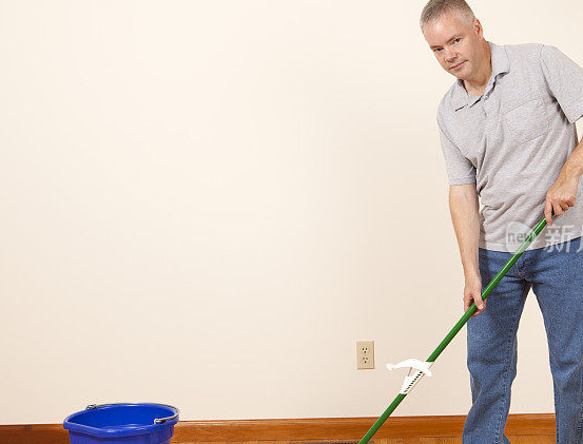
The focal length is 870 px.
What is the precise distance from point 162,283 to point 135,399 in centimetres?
43

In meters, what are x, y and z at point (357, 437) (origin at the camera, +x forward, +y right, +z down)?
(3.05, 0.23, 0.76)

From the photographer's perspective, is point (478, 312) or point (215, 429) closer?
point (478, 312)

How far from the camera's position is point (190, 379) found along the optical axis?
3116 millimetres

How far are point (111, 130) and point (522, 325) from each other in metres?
1.58

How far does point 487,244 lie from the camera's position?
2371 millimetres

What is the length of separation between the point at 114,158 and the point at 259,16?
2.31 ft

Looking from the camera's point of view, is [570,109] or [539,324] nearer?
[570,109]

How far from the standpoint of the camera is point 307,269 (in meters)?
3.05

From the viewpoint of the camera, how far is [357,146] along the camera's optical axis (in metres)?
2.99

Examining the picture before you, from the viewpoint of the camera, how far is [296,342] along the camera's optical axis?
3.08 metres

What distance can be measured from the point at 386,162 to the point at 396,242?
0.28 m

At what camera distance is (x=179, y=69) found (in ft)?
9.91

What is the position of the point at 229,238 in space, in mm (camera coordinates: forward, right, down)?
(3062, -218, 59)

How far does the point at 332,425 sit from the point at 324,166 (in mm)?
910

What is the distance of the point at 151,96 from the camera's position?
9.97 ft

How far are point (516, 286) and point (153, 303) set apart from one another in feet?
4.40

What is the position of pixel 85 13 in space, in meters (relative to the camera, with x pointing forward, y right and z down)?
(3.02, -0.70, -0.72)

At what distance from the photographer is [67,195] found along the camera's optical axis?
10.1 ft

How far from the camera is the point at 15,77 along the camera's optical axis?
307 centimetres

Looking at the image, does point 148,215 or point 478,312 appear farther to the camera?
point 148,215
